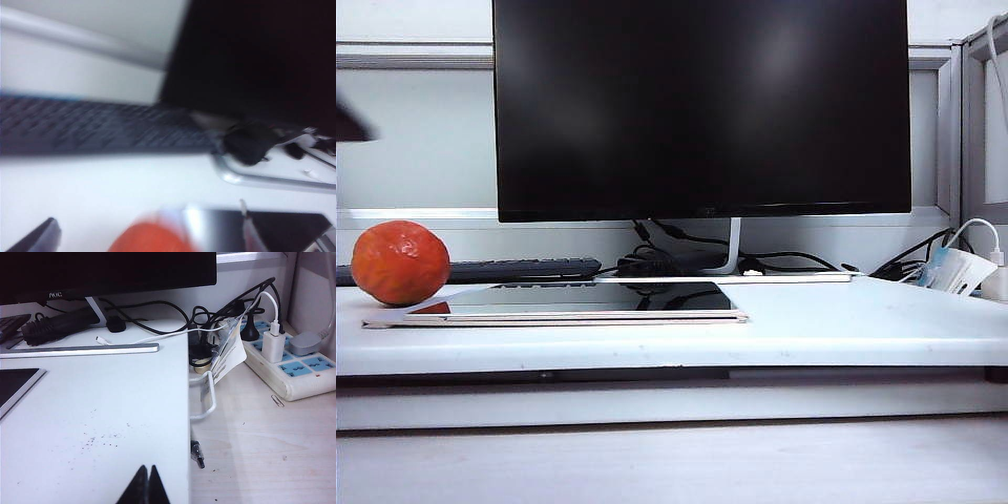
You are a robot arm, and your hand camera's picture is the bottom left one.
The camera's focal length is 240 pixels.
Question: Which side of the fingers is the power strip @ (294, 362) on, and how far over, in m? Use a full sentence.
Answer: The horizontal offset in the image from the tool tip to the power strip @ (294, 362) is 0.193m right.

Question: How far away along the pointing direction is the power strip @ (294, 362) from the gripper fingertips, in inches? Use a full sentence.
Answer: The approach-axis offset between the TCP and the power strip @ (294, 362) is 10.5in.

